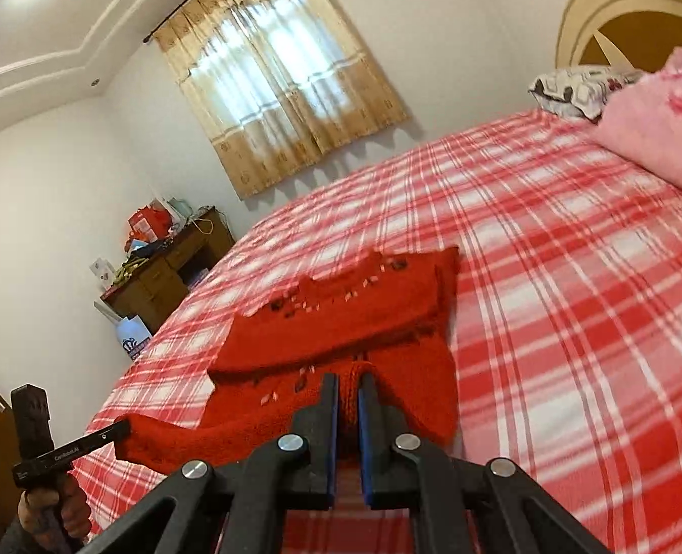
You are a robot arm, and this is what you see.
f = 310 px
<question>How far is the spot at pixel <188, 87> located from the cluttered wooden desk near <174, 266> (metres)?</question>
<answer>Roughly 1.52 m</answer>
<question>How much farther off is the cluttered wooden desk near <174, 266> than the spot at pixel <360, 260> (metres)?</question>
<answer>Roughly 1.47 m</answer>
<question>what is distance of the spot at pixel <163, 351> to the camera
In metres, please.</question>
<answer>Roughly 0.71 m</answer>
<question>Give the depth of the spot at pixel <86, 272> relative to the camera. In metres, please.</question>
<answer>Roughly 1.82 m</answer>
